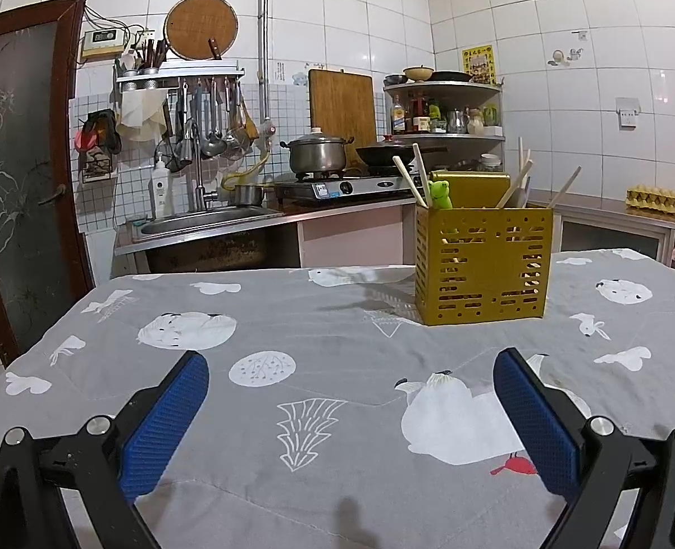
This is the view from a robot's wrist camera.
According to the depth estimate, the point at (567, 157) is 157.9 cm from the camera.
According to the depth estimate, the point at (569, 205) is 120.0 cm from the camera.
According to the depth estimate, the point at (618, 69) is 113.5 cm from the camera.
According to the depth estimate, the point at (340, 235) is 133.7 cm from the camera.
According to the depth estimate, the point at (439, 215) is 33.6 cm from the camera.
